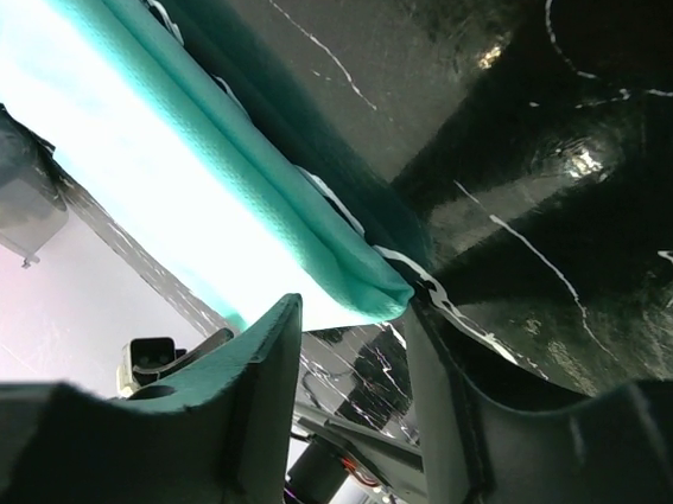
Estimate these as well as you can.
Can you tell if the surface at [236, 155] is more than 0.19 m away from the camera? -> No
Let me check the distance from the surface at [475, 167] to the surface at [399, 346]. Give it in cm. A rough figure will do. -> I'd say 12 cm.
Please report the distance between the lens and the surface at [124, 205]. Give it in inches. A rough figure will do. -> Around 11 in.
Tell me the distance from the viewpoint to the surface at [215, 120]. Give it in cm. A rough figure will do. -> Roughly 13 cm from the viewpoint.
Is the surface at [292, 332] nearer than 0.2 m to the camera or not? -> Yes
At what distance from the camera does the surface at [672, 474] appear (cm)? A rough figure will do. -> Roughly 3 cm.
